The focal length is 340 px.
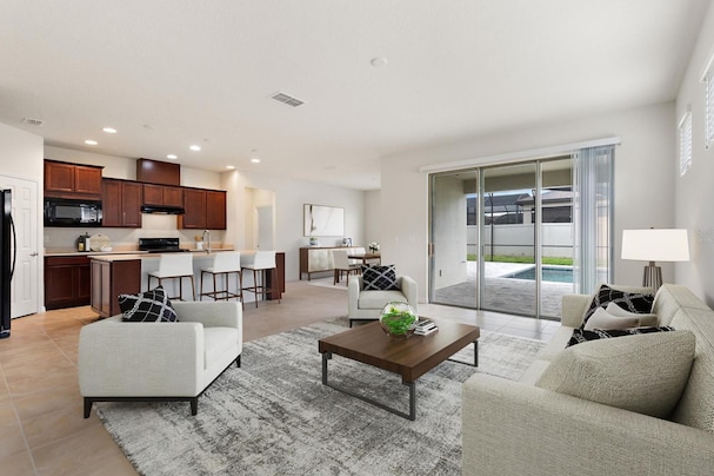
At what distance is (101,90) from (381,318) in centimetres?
367

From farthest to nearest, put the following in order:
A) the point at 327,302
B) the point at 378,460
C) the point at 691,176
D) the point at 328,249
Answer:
the point at 328,249 → the point at 327,302 → the point at 691,176 → the point at 378,460

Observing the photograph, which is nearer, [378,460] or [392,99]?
[378,460]

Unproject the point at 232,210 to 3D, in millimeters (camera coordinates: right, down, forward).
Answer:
(-2905, -647, 8021)

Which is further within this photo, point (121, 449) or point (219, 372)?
point (219, 372)

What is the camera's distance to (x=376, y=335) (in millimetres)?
2826

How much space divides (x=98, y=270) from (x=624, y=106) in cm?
717

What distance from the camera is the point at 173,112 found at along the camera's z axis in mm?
4230

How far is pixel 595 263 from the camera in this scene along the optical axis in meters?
4.28

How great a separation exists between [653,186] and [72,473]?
567 cm

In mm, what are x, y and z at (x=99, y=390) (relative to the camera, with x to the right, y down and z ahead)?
(-1648, 975, 2222)

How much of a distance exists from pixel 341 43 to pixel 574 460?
2.86 m

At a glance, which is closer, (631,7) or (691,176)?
(631,7)

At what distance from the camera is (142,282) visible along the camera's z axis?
4.85 metres

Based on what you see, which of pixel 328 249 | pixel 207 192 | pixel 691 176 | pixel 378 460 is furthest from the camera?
pixel 328 249

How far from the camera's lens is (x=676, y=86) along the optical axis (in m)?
3.48

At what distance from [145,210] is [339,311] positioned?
4.46m

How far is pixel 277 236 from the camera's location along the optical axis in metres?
8.65

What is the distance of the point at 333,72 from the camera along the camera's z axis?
3167 millimetres

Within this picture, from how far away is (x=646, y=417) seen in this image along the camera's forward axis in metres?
1.02

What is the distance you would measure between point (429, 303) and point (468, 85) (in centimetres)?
366

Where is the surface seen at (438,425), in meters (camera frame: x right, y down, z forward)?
(0.50, 1.15, 2.09)

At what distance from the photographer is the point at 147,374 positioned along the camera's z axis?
7.23ft
